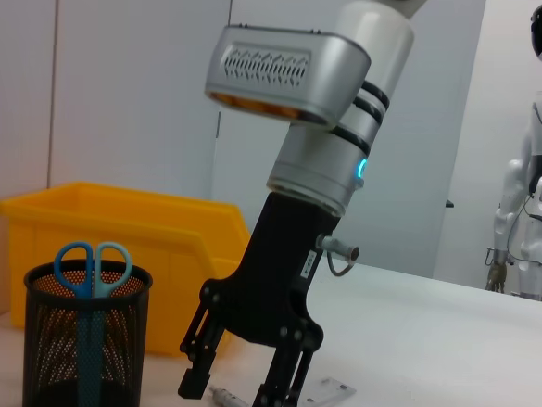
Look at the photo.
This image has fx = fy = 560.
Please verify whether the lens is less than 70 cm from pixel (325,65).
yes
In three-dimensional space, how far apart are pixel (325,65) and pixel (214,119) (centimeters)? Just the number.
64.5
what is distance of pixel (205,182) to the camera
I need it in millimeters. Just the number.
942
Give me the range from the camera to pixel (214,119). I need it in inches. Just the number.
36.5
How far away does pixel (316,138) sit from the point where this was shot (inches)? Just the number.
13.4
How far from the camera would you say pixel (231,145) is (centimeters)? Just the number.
94.5
